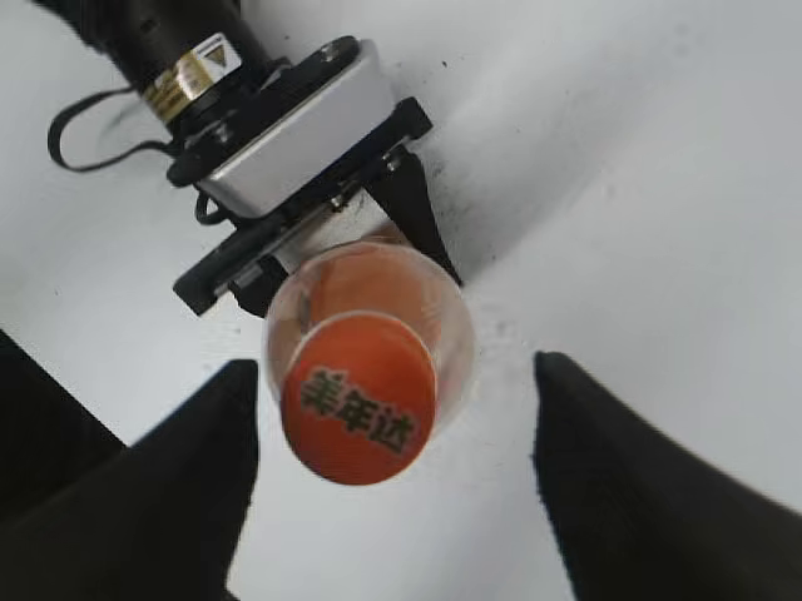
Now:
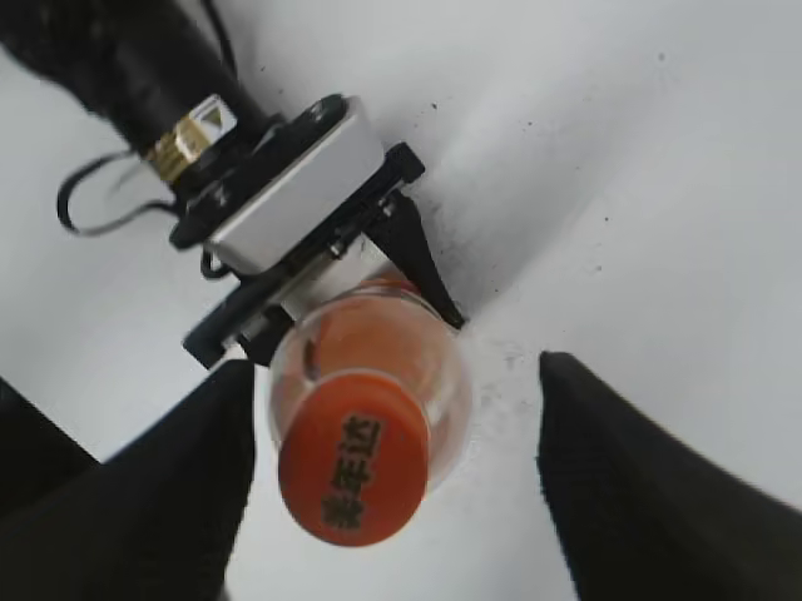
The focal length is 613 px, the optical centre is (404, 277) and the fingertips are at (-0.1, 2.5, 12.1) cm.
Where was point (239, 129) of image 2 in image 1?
[244, 70]
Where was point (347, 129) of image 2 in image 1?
[358, 73]
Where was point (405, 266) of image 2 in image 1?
[405, 225]
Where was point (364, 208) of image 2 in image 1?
[367, 161]
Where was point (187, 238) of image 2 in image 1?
[184, 175]
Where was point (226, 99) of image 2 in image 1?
[230, 39]
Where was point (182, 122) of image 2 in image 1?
[184, 58]
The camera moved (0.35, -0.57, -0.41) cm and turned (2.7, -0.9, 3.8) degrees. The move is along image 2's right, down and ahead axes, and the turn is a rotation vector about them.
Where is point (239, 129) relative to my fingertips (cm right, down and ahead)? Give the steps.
In image 1: (244, 70)
Lens distortion: small
Without the rotation = (244, 70) rotated by (-2.7, 0.9, -3.8) degrees = (244, 113)
Disparity in y = 113 - 129 = -16 px
Pixels from centre = 113 - 277 = -164 px
Depth = (focal length * move down - pixels from centre * move ahead) / disparity = (613 * (-0.57) - (-164) * (-0.41)) / (-16) = (-349.41 - 67.24) / (-16) = -416.65 / (-16) = 26.0 cm
Right of the camera = (x - centre x) * depth / focal length = (239 - 404) * 26.0 / 613 = -7.0 cm
Down from the camera = (y - centre y) * depth / focal length = (129 - 277) * 26.0 / 613 = -6.3 cm
Offset = (right, down, depth) - fingertips = (-7.0, -6.3, 26.0) - (-0.1, 2.5, 12.1) = (-6.9, -8.8, 13.9) cm
Between the fingers? no
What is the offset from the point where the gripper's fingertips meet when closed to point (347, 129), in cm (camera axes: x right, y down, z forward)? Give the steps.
In image 1: (358, 73)
Lens distortion: small
Without the rotation = (358, 73) rotated by (-2.7, 0.9, -3.8) degrees = (356, 108)
Disparity in y = 108 - 129 = -21 px
Pixels from centre = 108 - 277 = -169 px
Depth = (focal length * move down - pixels from centre * move ahead) / disparity = (613 * (-0.57) - (-169) * (-0.41)) / (-21) = (-349.41 - 69.29) / (-21) = -418.7 / (-21) = 19.9 cm
Right of the camera = (x - centre x) * depth / focal length = (347 - 404) * 19.9 / 613 = -1.9 cm
Down from the camera = (y - centre y) * depth / focal length = (129 - 277) * 19.9 / 613 = -4.8 cm
Offset = (right, down, depth) - fingertips = (-1.9, -4.8, 19.9) - (-0.1, 2.5, 12.1) = (-1.8, -7.3, 7.8) cm
Between the fingers? no
